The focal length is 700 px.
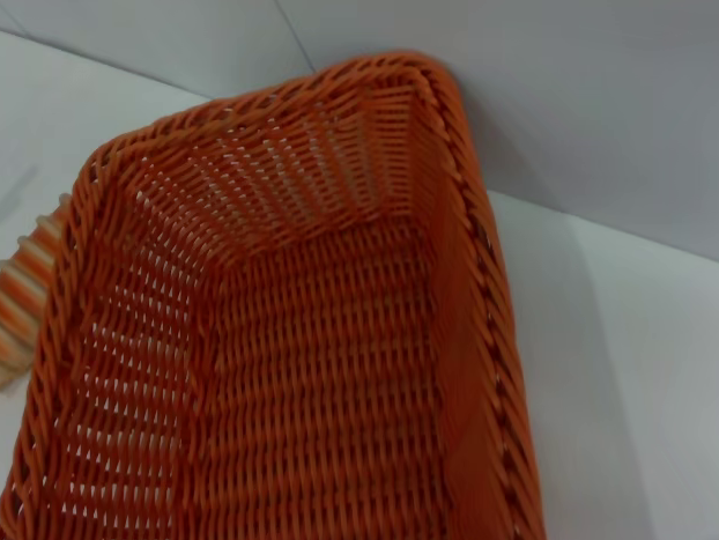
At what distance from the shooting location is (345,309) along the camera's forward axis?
37.1 cm

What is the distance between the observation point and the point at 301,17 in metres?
0.349

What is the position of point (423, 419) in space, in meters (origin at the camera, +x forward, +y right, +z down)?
(0.323, 0.030, 0.069)

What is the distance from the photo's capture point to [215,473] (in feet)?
1.135

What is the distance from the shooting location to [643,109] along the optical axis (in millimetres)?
263

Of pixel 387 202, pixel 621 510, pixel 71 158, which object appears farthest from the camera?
pixel 71 158

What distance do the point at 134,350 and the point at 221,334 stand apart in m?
0.049

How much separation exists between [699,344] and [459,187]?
124 mm

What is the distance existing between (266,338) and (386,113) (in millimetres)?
136

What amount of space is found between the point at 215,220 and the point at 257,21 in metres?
0.110

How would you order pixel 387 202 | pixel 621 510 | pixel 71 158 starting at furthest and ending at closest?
pixel 71 158 > pixel 387 202 > pixel 621 510

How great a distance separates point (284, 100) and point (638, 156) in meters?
0.161

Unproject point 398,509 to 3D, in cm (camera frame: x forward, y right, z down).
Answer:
(30.7, 1.7, 10.5)

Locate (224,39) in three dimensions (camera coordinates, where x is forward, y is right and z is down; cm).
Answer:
(41.8, -8.0, -13.6)

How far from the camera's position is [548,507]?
0.289m

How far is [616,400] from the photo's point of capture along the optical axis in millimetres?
301

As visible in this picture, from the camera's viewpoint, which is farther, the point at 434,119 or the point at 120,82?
the point at 120,82

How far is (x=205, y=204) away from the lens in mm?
387

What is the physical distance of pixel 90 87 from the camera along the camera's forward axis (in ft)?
1.862

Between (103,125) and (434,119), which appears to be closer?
(434,119)

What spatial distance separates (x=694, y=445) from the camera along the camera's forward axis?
282mm

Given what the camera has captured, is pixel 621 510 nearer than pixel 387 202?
Yes

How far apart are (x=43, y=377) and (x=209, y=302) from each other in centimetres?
11.0
